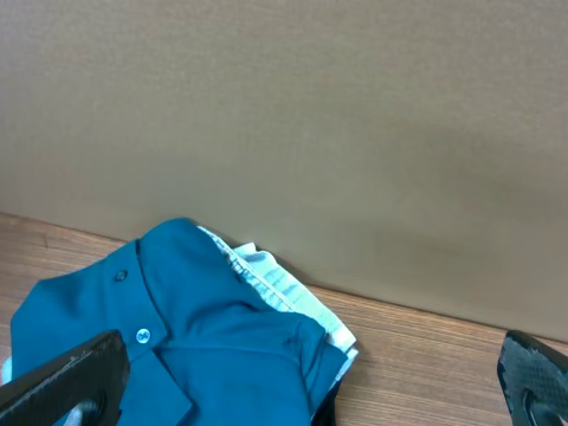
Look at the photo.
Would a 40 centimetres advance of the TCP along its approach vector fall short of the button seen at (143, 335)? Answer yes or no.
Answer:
no
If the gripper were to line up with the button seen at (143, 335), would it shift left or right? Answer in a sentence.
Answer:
Horizontally, the button seen at (143, 335) is offset from the gripper to the left.
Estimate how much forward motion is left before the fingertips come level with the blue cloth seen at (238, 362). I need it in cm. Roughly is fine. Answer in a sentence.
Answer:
In the pointing direction, the distance still to close between the jaws and the blue cloth seen at (238, 362) is 16 centimetres.
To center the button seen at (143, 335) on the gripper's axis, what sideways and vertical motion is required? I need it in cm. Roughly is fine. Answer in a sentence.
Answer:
To line the gripper up with the button seen at (143, 335) in its own frame, it should move 14 centimetres left and 16 centimetres down.
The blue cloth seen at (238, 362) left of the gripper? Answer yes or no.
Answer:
yes
